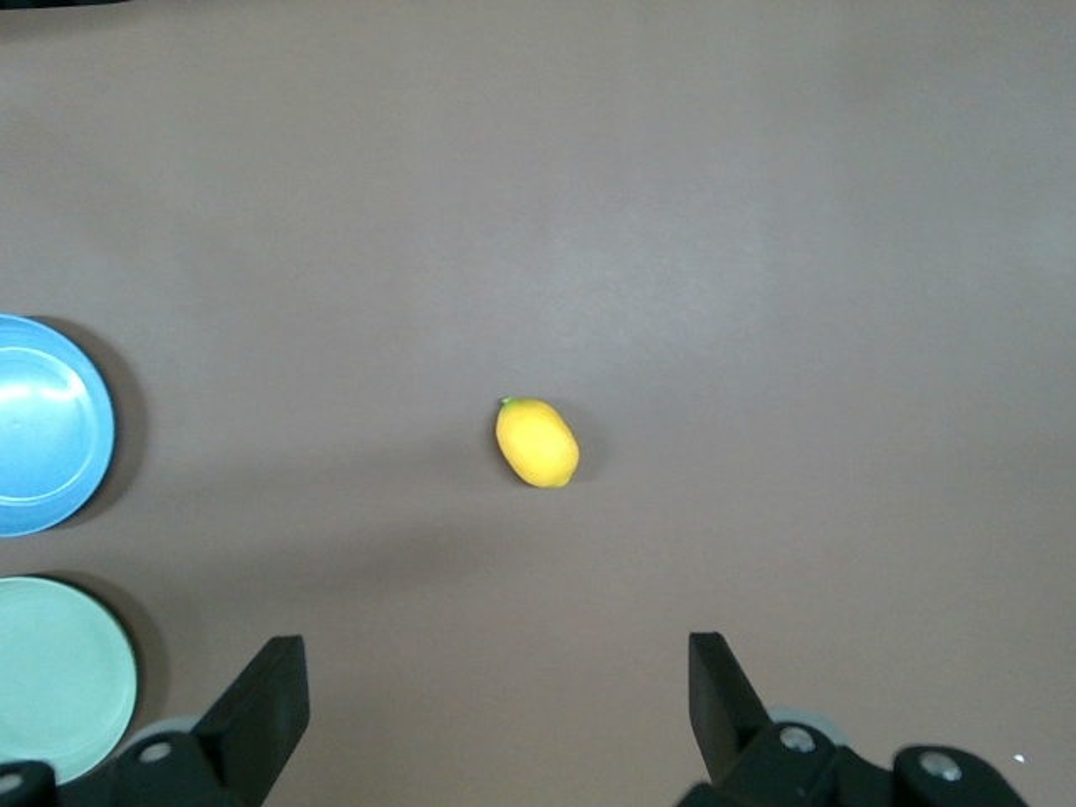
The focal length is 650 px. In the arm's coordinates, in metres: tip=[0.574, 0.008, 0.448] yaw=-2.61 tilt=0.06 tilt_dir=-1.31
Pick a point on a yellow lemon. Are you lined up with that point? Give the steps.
Yellow lemon: at (535, 441)
Where the gripper would land: (517, 449)
Gap right in the picture ≈ 0.015 m
Gap up in the picture ≈ 0.008 m
Picture right, in the arm's axes = (cos(yaw), sin(yaw)) = (cos(-2.61), sin(-2.61)) = (-0.862, -0.507)
Picture up, in the arm's axes = (-sin(yaw), cos(yaw)) = (0.507, -0.862)
Move = gap right × picture right + gap up × picture up = 0.015 × (-0.862, -0.507) + 0.008 × (0.507, -0.862) = (-0.009, -0.015) m
Target = tip + move = (0.574, 0.008) + (-0.009, -0.015) = (0.565, -0.007) m
Length of the move = √((-0.009)² + (-0.015)²) = 0.017 m
Lined up (within 0.02 m)? 0.017 < 0.02, so yes
